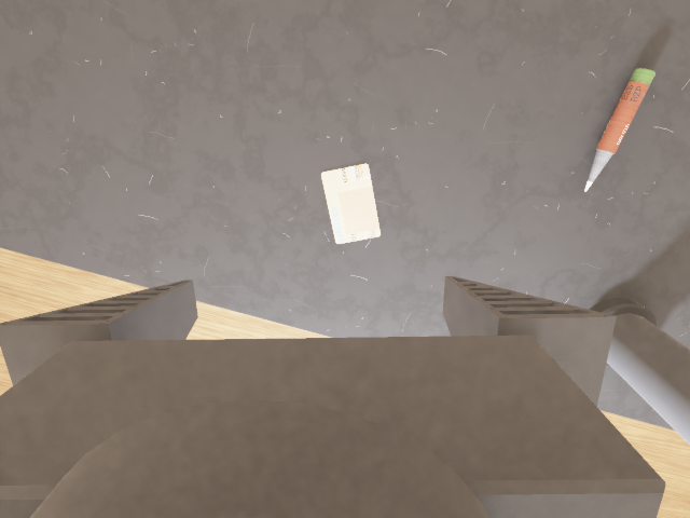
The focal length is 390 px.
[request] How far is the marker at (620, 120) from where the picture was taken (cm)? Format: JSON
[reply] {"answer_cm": 40.2}
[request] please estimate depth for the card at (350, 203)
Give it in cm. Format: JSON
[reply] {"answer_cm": 45.2}
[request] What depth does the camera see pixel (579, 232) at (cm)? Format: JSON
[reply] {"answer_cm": 46.0}
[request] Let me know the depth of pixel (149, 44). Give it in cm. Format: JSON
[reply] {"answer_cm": 40.0}
